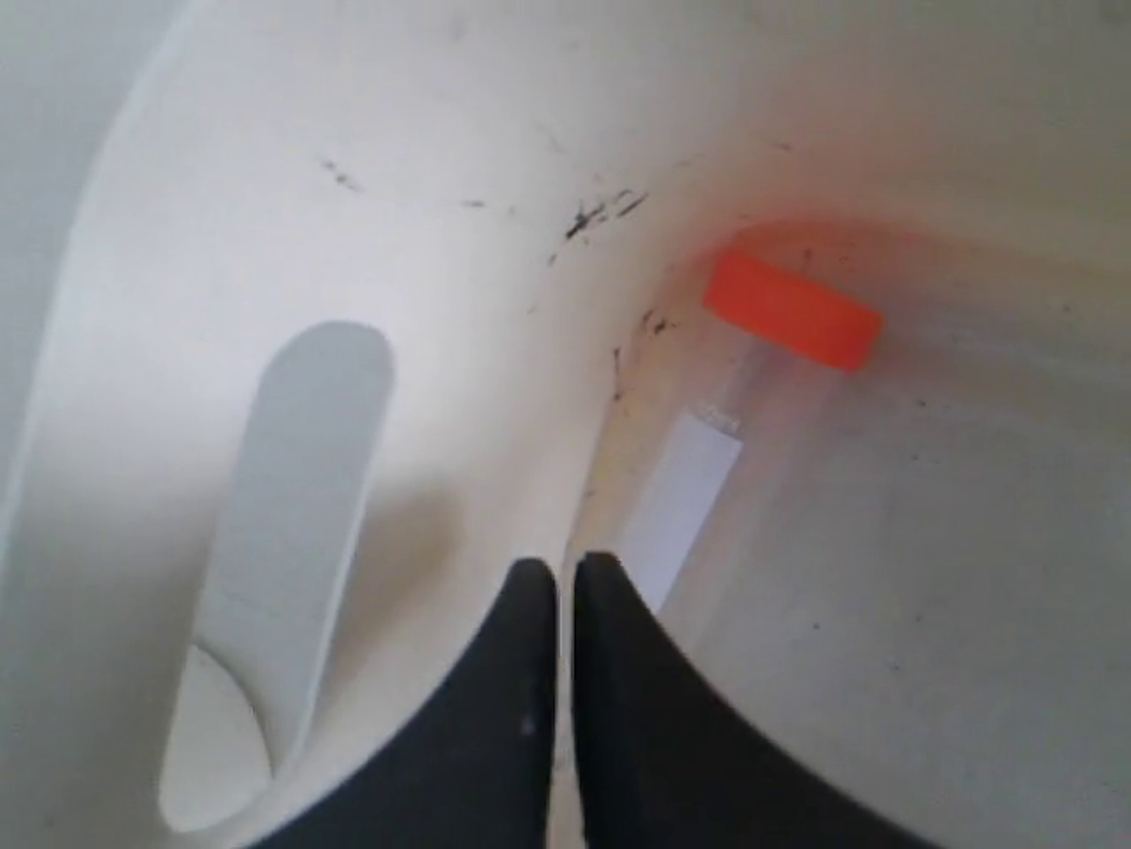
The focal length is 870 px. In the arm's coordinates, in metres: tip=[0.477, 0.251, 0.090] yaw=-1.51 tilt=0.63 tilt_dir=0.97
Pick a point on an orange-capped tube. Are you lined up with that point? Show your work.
Orange-capped tube: at (790, 308)
Spot straight below the gripper: (751, 537)
Offset right in the image ≈ 0.014 m
Offset up in the image ≈ 0.049 m
Image right, in the arm's axes = (cos(yaw), sin(yaw)) = (cos(-1.51), sin(-1.51)) = (0.061, -0.998)
Image up, in the arm's axes = (-sin(yaw), cos(yaw)) = (0.998, 0.061)
Move = offset right × image right + offset up × image up = 0.014 × (0.061, -0.998) + 0.049 × (0.998, 0.061) = (0.050, -0.011) m
Goal = tip + move = (0.477, 0.251) + (0.050, -0.011) = (0.527, 0.240) m
Length of the move = √(0.050² + (-0.011)²) = 0.051 m
Lined up (within 0.02 m)? 0.051 ≥ 0.02, so no
